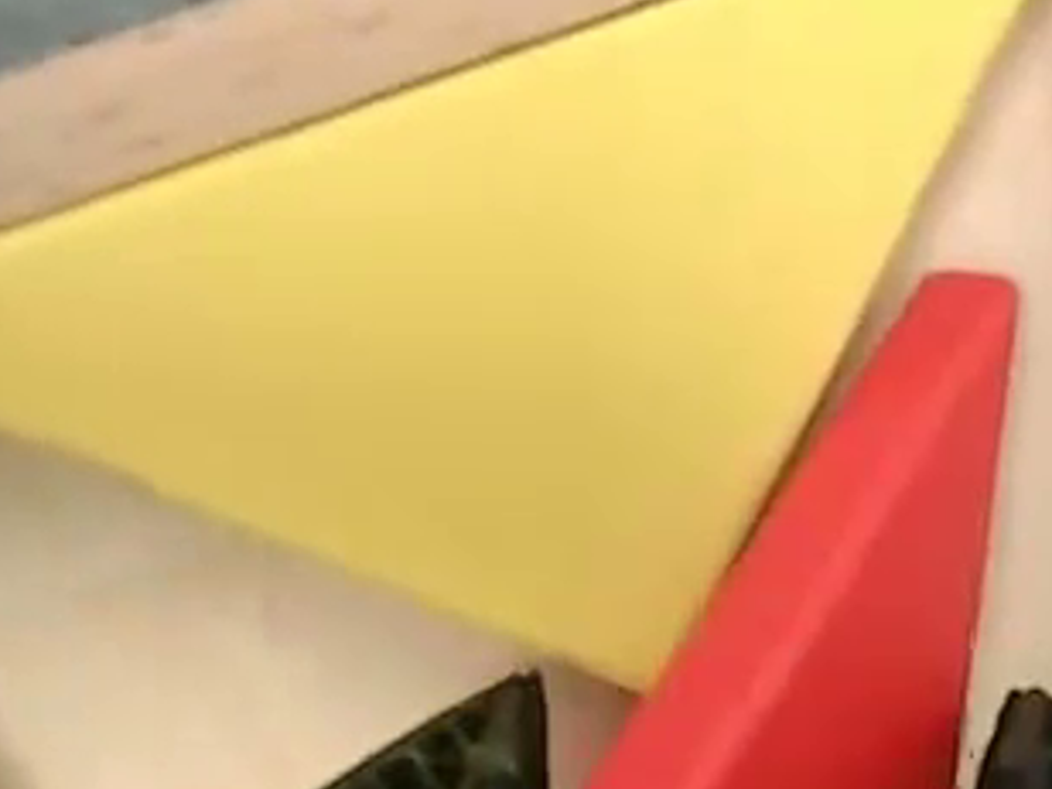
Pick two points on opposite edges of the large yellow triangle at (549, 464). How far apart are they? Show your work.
Actual size ≈ 4.8 cm
Opposite edges: (419, 87), (626, 684)
Apparent size = √((626 − 419)² + (684 − 87)²) = 632 px
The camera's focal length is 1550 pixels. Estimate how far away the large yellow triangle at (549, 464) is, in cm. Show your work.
Distance from the camera = focal length × actual size ÷ apparent size = 1550 × 4.8 ÷ 632 = 11.8 cm
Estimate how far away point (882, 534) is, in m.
0.110
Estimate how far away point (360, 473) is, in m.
0.115
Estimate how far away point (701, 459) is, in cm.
11.9
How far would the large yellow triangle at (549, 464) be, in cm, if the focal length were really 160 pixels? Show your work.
Distance from the camera = focal length × actual size ÷ apparent size = 160 × 4.8 ÷ 632 = 1.2 cm
